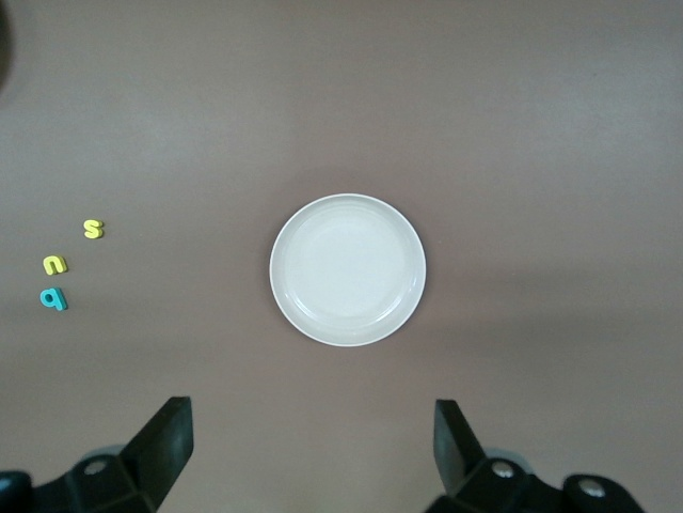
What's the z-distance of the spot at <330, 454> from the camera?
About 59.4 centimeters.
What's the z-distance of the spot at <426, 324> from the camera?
About 55.9 centimeters.
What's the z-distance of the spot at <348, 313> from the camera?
About 55.5 centimeters.
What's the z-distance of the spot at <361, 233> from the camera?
About 53.7 centimeters.
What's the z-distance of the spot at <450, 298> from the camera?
About 55.3 centimeters.
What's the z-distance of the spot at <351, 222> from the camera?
About 53.5 centimeters.
